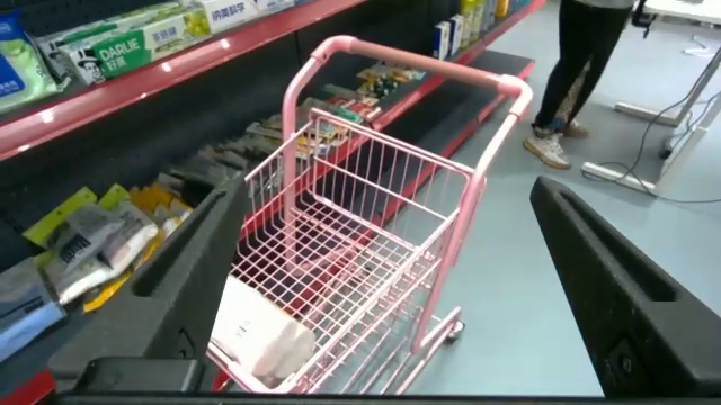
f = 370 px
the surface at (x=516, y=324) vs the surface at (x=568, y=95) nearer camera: the surface at (x=516, y=324)
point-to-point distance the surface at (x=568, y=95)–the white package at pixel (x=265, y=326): 1.8 m
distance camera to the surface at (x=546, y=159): 1.8 m
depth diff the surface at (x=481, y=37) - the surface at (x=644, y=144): -0.3 m
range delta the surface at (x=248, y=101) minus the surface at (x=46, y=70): 0.6 m
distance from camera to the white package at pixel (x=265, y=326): 0.5 m
